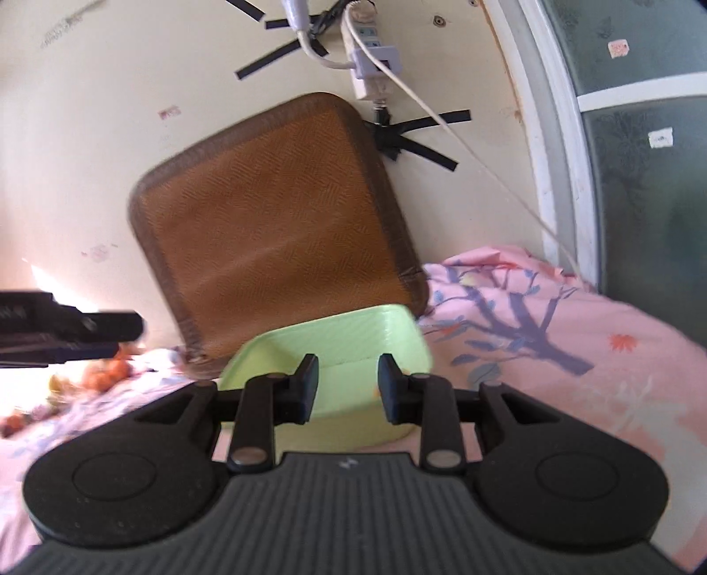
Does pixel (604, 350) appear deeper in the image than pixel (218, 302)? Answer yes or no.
No
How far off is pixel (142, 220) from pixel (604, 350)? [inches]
23.8 inches
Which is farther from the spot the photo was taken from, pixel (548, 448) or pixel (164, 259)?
Pixel (164, 259)
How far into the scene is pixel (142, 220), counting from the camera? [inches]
17.1 inches
